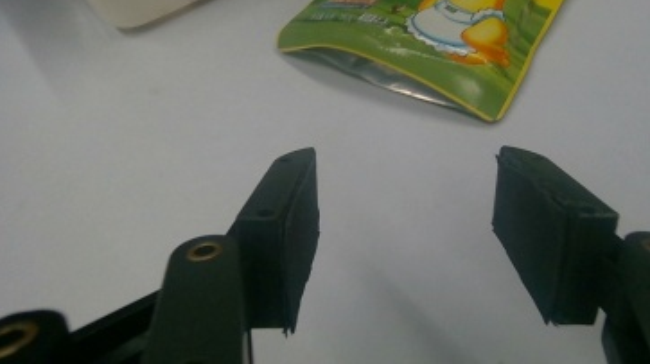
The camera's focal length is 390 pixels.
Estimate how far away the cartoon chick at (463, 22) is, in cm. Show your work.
Real size ≈ 5.4 cm
Endpoints: (406, 22), (503, 22)
Size in pixels = 503 − 406 = 97 px
Distance = focal length × real size / size in pixels = 390 × 5.4 / 97 = 21.7 cm
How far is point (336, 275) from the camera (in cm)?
15.3
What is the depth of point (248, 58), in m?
0.249
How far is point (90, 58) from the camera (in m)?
0.266
